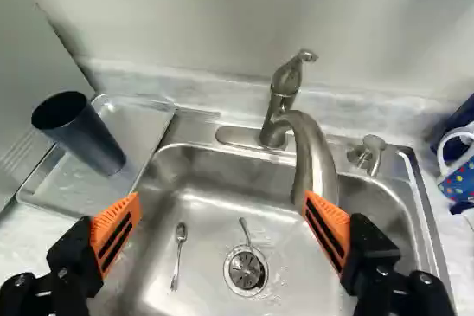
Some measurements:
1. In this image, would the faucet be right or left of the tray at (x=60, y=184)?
Right.
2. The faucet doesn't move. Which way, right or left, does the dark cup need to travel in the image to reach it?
Right.
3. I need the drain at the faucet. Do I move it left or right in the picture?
Right.
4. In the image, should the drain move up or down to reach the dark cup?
Up.
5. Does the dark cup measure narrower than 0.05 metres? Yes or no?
No.
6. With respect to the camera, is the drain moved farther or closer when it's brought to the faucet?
Closer.
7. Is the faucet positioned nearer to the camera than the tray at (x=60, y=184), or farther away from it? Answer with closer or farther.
Closer.
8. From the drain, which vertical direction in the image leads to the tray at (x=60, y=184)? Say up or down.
Up.
